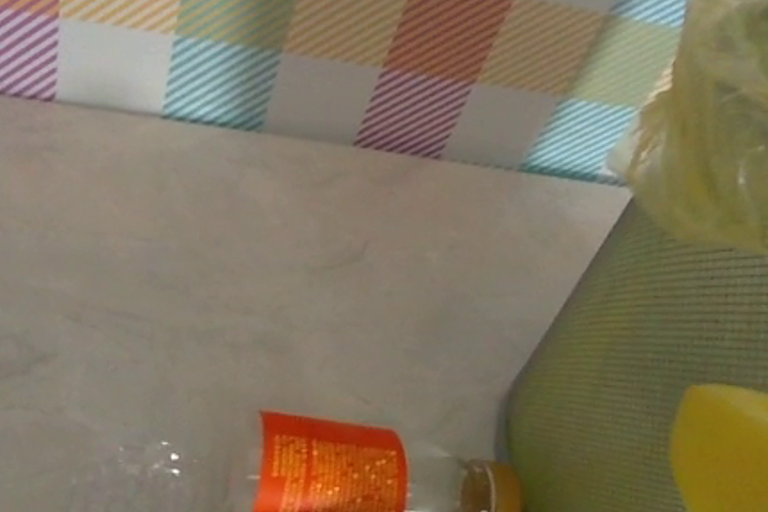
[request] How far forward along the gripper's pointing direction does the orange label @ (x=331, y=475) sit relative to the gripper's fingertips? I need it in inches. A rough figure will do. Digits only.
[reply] 7
